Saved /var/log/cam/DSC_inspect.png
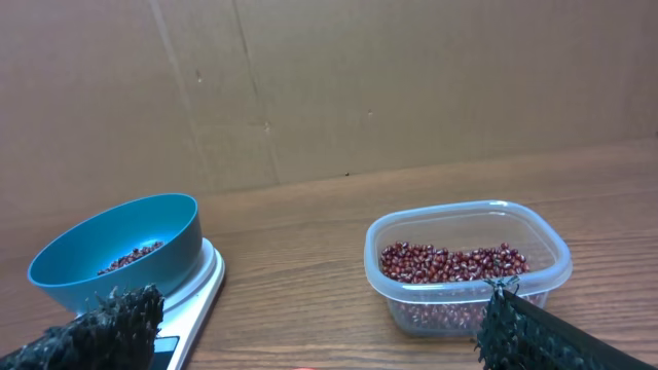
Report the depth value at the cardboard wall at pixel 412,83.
Seen from the camera, the cardboard wall at pixel 412,83 lies at a depth of 56.6 centimeters.
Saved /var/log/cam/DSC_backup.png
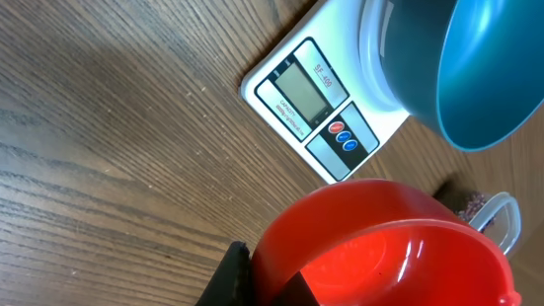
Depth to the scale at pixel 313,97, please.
The image puts the scale at pixel 313,97 at a depth of 24.7 centimeters.
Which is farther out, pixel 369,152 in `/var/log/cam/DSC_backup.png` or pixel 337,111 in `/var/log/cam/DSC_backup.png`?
Comparing pixel 369,152 in `/var/log/cam/DSC_backup.png` with pixel 337,111 in `/var/log/cam/DSC_backup.png`, the object at greater depth is pixel 369,152 in `/var/log/cam/DSC_backup.png`.
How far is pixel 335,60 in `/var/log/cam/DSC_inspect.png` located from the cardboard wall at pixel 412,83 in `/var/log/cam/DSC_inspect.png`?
The straight-line distance between pixel 335,60 in `/var/log/cam/DSC_inspect.png` and the cardboard wall at pixel 412,83 in `/var/log/cam/DSC_inspect.png` is 13.7 centimeters.
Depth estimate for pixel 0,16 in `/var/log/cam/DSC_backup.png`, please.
The camera sees pixel 0,16 in `/var/log/cam/DSC_backup.png` at a depth of 15.1 centimeters.
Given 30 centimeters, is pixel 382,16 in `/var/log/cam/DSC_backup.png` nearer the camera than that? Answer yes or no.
yes
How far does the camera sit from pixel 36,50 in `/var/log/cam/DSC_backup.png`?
Relative to the camera, pixel 36,50 in `/var/log/cam/DSC_backup.png` sits at a depth of 16.4 centimeters.
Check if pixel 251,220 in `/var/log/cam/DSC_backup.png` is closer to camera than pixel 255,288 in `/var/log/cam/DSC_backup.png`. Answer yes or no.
no
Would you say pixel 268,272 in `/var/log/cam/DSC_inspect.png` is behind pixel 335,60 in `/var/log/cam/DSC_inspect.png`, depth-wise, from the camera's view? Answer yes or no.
no
